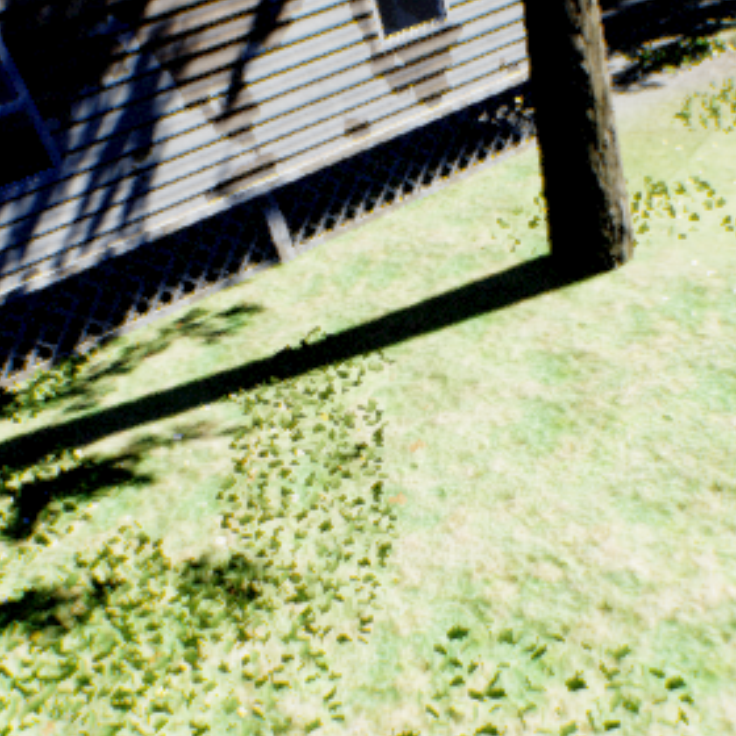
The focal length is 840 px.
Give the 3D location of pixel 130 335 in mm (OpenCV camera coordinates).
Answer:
(-2815, -386, 10267)

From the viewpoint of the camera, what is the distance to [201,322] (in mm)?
10028

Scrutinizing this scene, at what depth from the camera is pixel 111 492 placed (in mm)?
7409

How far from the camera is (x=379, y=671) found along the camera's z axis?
507 centimetres

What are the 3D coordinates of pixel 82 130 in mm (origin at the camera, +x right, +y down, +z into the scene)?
(-3014, -2532, 9239)

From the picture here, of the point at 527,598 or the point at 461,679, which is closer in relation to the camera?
the point at 461,679

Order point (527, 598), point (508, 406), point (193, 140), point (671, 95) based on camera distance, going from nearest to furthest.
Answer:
point (527, 598) < point (508, 406) < point (193, 140) < point (671, 95)

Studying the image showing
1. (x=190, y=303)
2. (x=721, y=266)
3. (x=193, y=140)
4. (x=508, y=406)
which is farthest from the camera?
(x=190, y=303)

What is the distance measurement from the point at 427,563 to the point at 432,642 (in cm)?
68

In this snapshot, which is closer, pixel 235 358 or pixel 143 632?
pixel 143 632

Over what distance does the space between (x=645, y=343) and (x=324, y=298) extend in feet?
12.7

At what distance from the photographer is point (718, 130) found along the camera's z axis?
10.6m

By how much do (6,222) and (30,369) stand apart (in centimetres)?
174

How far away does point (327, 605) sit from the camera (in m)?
5.59

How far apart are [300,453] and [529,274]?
10.8 ft

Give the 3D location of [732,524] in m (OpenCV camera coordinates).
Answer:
(2.34, 1.00, 5.22)

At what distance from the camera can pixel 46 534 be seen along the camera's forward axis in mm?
7188

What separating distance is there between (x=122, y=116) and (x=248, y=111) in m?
1.42

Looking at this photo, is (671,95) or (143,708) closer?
(143,708)

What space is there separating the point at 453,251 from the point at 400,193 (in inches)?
74.3

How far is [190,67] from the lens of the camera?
9487 millimetres

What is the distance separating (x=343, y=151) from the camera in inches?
414

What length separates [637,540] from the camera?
5.34 metres
